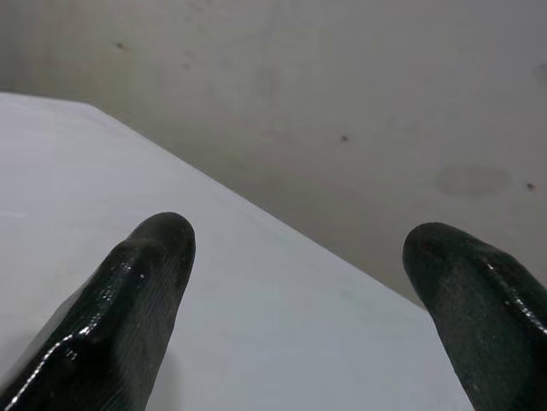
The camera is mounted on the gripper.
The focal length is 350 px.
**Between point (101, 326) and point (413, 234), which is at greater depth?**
Point (413, 234).

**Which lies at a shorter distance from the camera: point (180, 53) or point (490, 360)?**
Point (490, 360).

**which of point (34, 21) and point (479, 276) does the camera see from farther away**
Point (34, 21).

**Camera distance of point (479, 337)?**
About 7.0 cm.

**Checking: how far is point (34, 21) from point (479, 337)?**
About 128.2 cm.

